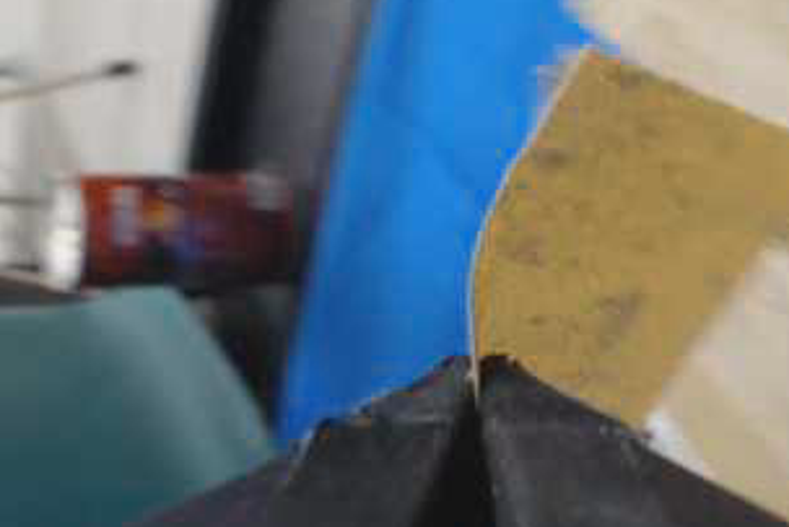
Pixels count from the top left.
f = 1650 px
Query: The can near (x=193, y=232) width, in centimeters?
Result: Roughly 5 cm.
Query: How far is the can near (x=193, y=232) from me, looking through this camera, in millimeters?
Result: It's about 851 mm away.
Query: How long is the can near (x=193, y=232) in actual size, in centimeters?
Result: My estimate is 13 cm.
